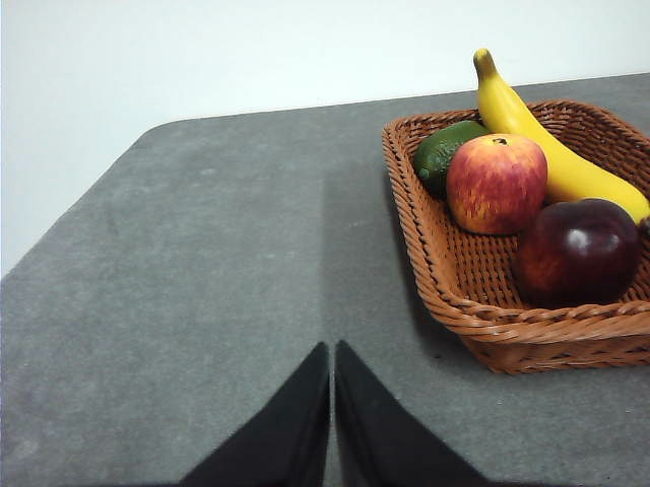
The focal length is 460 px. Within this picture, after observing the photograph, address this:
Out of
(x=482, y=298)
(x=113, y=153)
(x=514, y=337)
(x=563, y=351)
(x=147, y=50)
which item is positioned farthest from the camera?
(x=113, y=153)

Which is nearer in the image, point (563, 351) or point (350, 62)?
point (563, 351)

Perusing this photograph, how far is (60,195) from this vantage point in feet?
2.535

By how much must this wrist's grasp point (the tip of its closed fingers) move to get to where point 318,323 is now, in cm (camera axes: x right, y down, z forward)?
(-1.0, 2.2, 18.1)

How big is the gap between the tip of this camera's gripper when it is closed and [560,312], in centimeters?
12.7

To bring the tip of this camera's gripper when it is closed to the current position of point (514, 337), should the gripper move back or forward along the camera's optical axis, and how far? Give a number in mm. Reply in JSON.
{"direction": "forward", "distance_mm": 80}

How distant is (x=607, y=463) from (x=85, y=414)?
0.267 metres

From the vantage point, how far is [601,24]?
2.140 ft

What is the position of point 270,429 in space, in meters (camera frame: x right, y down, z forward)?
(-0.011, 0.032, 0.080)

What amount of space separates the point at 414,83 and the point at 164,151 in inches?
14.74

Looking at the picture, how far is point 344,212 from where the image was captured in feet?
1.391

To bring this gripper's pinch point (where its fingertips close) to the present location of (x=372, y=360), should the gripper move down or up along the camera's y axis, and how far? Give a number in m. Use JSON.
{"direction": "down", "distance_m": 0.039}

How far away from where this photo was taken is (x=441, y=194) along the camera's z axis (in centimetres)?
38.9

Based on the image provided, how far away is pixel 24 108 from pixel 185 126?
24.1 centimetres

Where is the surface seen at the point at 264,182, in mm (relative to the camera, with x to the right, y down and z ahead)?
(-73, -67, 494)

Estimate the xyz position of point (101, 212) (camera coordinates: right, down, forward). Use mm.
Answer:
(-234, -32, 469)

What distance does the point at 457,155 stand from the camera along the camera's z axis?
13.13 inches

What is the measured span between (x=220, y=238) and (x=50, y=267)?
14.3 cm

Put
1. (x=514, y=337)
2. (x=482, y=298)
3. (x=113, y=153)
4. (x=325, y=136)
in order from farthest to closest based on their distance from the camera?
1. (x=113, y=153)
2. (x=325, y=136)
3. (x=482, y=298)
4. (x=514, y=337)

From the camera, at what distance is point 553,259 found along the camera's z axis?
24.2cm

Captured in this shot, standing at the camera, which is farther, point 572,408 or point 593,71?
point 593,71

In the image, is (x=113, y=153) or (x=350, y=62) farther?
(x=113, y=153)

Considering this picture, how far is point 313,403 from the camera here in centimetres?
9.0

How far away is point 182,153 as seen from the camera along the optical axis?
59.7 cm

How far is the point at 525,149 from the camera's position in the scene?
1.043 feet

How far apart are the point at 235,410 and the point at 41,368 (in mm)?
137

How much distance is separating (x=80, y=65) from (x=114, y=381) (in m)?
0.567
